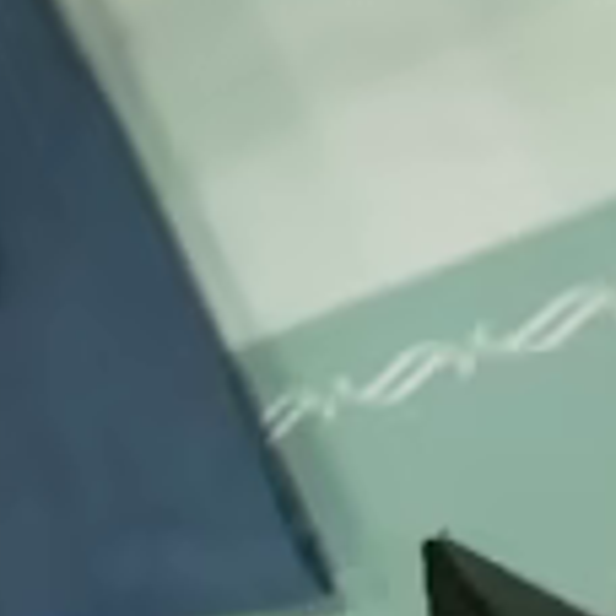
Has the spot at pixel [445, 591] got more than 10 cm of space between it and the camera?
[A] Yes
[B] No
[A] Yes
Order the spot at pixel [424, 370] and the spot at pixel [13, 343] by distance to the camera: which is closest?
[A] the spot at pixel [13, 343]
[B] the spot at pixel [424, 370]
[B] the spot at pixel [424, 370]
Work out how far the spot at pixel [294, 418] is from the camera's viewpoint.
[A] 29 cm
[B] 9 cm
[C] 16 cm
[A] 29 cm
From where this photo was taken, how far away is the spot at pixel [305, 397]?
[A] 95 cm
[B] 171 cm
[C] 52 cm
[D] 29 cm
[D] 29 cm
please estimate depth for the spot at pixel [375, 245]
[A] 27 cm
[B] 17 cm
[A] 27 cm
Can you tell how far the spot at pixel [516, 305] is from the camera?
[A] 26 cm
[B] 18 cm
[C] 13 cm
[A] 26 cm
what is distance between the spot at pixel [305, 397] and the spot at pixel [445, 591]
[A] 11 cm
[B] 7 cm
[A] 11 cm
